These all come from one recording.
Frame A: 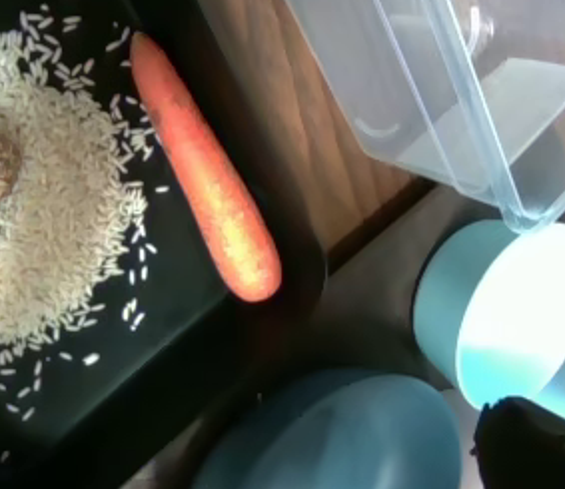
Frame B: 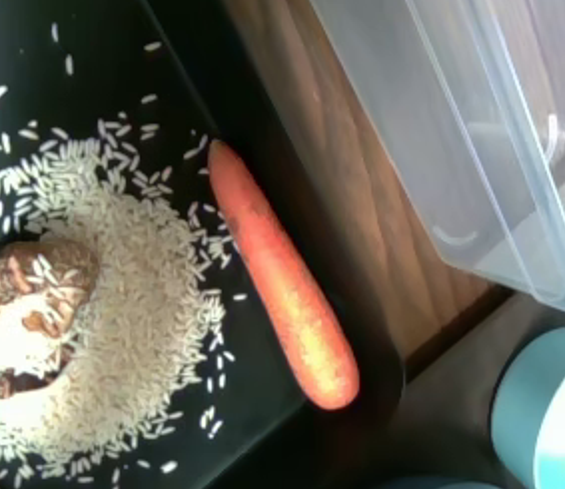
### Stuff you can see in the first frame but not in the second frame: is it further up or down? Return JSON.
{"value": "down"}

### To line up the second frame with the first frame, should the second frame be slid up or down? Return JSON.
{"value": "up"}

